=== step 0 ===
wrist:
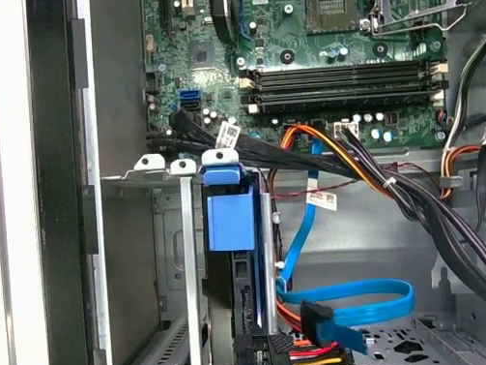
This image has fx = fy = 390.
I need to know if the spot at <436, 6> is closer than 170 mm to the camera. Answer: No.
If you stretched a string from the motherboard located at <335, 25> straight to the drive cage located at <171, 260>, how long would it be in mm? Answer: 241 mm.
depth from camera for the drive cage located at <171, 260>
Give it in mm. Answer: 337 mm.
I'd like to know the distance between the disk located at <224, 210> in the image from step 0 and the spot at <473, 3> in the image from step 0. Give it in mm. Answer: 247 mm.
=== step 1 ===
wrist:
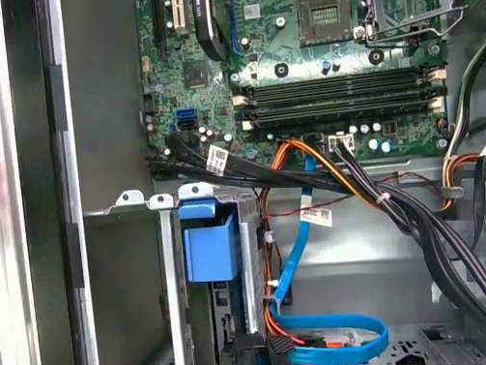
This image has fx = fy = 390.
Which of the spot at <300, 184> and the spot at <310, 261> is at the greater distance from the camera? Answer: The spot at <310, 261>.
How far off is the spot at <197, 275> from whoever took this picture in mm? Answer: 185 mm.
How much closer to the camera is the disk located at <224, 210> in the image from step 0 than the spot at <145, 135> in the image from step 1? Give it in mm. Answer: 149 mm.
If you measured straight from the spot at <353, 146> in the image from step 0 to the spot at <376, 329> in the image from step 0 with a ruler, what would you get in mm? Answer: 158 mm.
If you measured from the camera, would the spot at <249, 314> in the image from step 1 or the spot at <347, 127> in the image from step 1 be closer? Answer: The spot at <249, 314> in the image from step 1.
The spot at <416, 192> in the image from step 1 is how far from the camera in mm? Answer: 316 mm.
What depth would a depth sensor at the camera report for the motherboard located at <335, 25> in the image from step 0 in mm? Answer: 320 mm.
